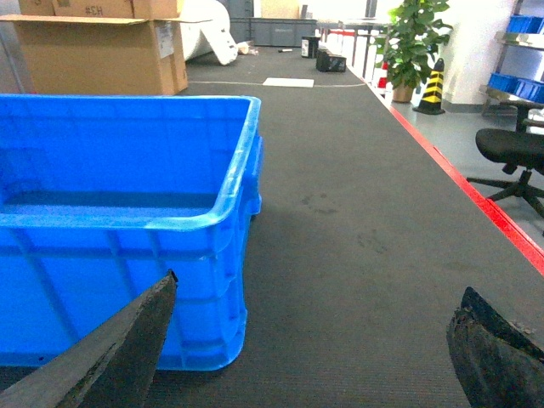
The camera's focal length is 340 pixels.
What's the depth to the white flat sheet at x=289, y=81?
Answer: About 152.1 centimetres
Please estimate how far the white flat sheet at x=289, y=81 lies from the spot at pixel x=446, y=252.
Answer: About 124.4 centimetres
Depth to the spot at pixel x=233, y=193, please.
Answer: About 25.9 centimetres
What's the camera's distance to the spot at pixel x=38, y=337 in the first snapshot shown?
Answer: About 29.1 centimetres
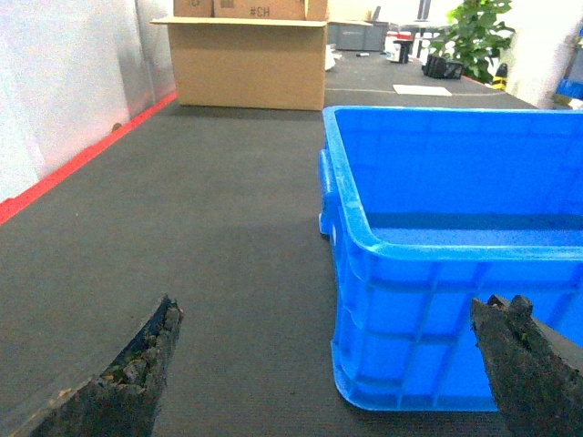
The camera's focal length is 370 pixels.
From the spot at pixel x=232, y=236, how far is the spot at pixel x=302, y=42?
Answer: About 75.1 centimetres
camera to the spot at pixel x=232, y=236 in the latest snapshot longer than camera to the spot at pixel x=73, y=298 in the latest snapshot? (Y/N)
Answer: Y
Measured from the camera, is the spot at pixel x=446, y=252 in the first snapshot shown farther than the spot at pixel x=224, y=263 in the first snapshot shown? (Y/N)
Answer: Y
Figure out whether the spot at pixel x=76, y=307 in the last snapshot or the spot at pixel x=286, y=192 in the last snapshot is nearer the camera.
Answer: The spot at pixel x=76, y=307 in the last snapshot
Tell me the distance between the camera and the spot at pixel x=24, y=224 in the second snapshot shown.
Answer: About 55.1 centimetres
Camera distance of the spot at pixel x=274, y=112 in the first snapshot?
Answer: About 106.7 centimetres
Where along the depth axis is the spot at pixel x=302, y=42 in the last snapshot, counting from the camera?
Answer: About 104.2 centimetres
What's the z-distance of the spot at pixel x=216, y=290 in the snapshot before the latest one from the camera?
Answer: About 26.8 centimetres
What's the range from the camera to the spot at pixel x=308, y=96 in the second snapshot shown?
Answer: About 112.0 centimetres
